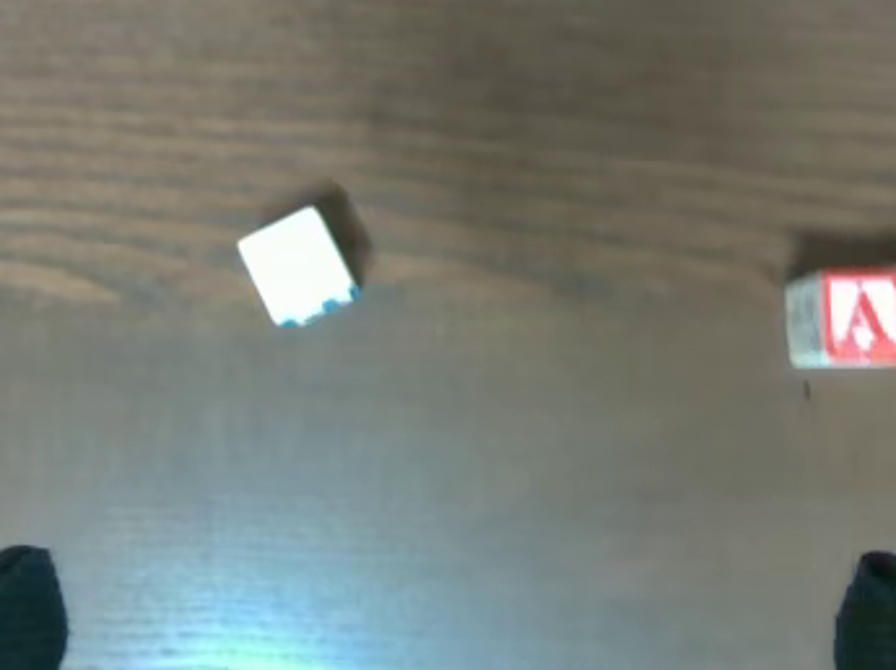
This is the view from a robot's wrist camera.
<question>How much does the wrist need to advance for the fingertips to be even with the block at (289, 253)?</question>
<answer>19.3 cm</answer>
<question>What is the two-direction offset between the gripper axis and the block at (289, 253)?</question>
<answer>left: 5.2 cm, then down: 4.1 cm</answer>
